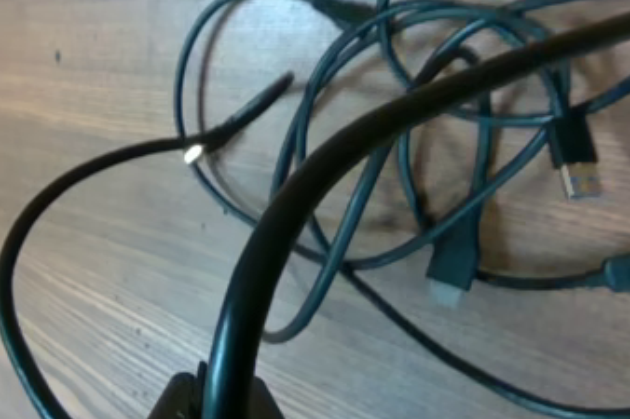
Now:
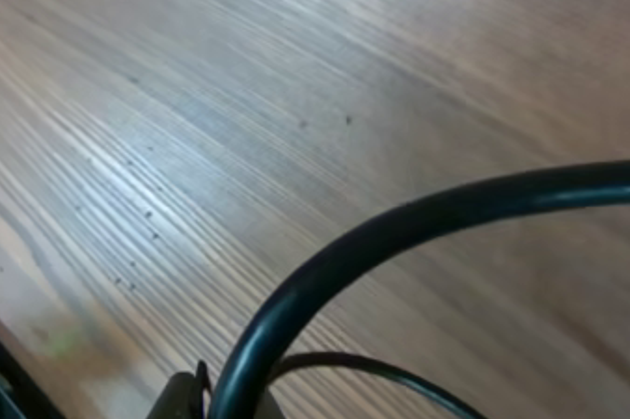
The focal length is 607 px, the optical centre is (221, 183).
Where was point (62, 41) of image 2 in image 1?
[57, 226]
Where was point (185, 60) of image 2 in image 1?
[127, 210]
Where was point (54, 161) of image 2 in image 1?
[73, 314]
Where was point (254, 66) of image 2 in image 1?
[165, 198]
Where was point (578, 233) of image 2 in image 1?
[369, 235]
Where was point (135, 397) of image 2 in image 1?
out of view
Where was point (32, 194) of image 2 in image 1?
[66, 347]
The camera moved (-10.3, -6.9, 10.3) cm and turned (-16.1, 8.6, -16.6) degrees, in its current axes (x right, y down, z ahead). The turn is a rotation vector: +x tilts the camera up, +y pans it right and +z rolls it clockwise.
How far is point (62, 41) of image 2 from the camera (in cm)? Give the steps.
Same point in image 1: (57, 226)
Lens distortion: small
Without the rotation = (57, 226) rotated by (16.1, -8.6, 16.6) degrees = (-32, -15)
Parallax in x = -32 - 62 = -94 px
Pixels from centre = -32 - 221 = -253 px
Depth = (focal length · move right - pixels from centre · move ahead) / parallax = (607 · (-10.3) - (-253) · 10.3) / (-94) = (-6252.1 - (-2605.9)) / (-94) = -3646.2 / (-94) = 38.8 cm
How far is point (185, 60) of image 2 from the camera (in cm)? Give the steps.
Same point in image 1: (127, 210)
Lens distortion: small
Without the rotation = (127, 210) rotated by (16.1, -8.6, 16.6) degrees = (48, -8)
Parallax in x = 48 - 185 = -137 px
Pixels from centre = 48 - 221 = -173 px
Depth = (focal length · move right - pixels from centre · move ahead) / parallax = (607 · (-10.3) - (-173) · 10.3) / (-137) = (-6252.1 - (-1781.9)) / (-137) = -4470.2 / (-137) = 32.6 cm
